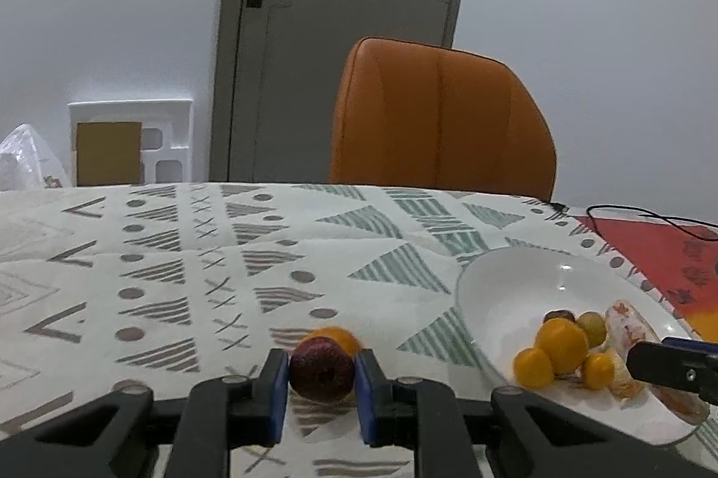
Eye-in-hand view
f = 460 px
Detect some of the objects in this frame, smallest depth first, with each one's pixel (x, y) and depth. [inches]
1. orange fruit: [344, 339]; 9.3 in
2. orange fruit: [532, 369]; 9.9 in
3. orange fruit: [597, 369]; 9.9 in
4. orange fruit: [565, 344]; 10.1 in
5. white plate: [503, 297]; 12.5 in
6. brown leather chair: [406, 113]; 28.6 in
7. brown cardboard piece: [107, 153]; 57.1 in

